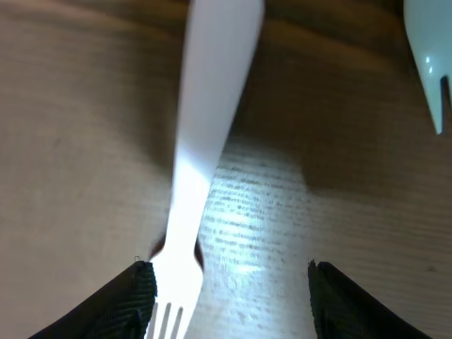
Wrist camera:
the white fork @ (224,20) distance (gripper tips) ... 0.083 meters
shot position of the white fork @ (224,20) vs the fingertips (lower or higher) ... higher
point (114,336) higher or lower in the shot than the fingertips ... lower
